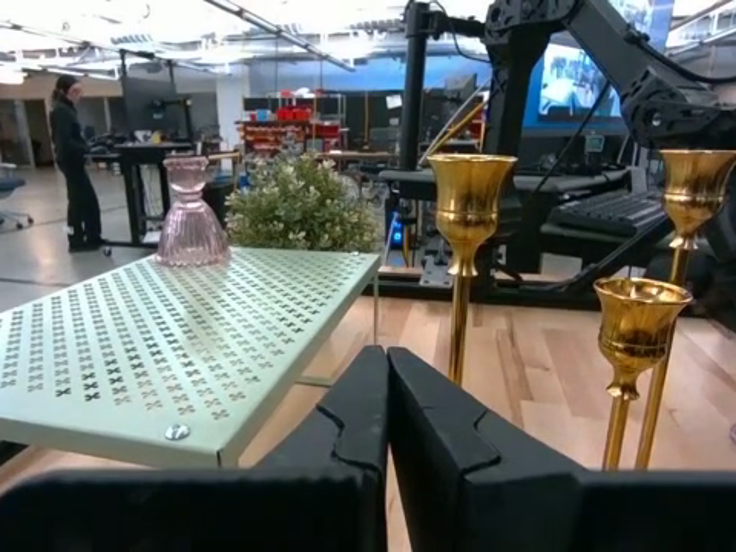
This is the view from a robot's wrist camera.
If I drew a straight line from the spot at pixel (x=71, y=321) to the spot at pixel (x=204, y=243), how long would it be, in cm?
16.4 cm

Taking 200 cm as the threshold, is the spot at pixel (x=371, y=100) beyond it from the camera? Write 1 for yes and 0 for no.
1

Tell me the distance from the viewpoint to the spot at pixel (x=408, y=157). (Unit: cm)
Roughly 129.8 cm.

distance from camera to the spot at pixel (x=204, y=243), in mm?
Roughly 456 mm.

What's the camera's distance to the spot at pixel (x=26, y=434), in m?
Estimated at 0.198 m.

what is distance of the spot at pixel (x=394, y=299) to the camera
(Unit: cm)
It's 73.5 cm away.

